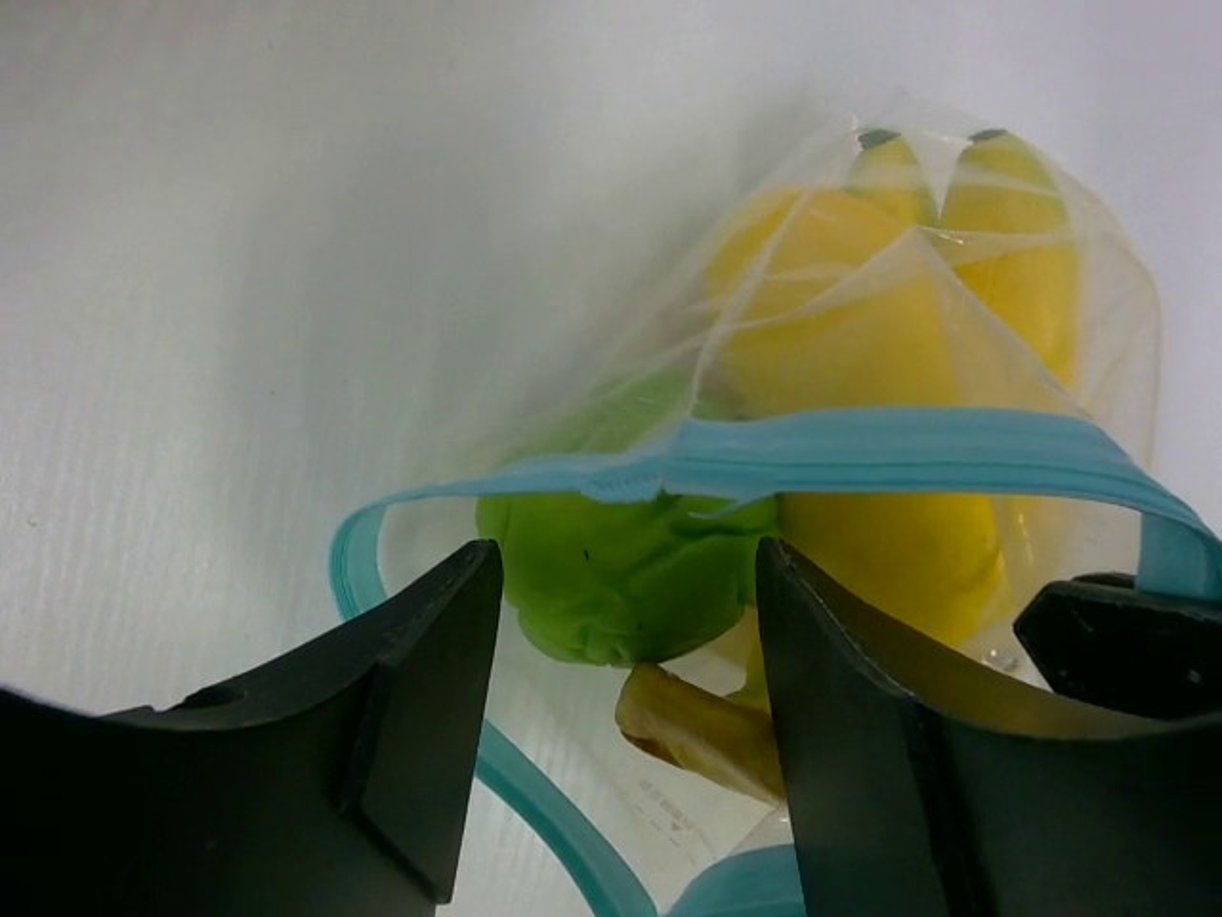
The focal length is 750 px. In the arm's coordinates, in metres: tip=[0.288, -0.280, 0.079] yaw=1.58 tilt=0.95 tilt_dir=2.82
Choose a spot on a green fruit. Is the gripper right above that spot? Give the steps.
Green fruit: pixel (631, 526)
Where the gripper would land: (625, 555)
Gap right in the picture ≈ 0.000 m
Gap up in the picture ≈ 0.006 m
Picture right, in the arm's axes = (cos(yaw), sin(yaw)) = (cos(1.58), sin(1.58)) = (-0.009, 1.000)
Picture up, in the arm's axes = (-sin(yaw), cos(yaw)) = (-1.000, -0.009)
Move = gap right × picture right + gap up × picture up = 0.000 × (-0.009, 1.000) + 0.006 × (-1.000, -0.009) = (-0.006, 0.000) m
New position = tip + move = (0.288, -0.280) + (-0.006, 0.000) = (0.282, -0.280) m
Length of the move = √((-0.006)² + 0.000²) = 0.006 m
Lined up (within 0.02 m)? 0.006 < 0.02, so yes
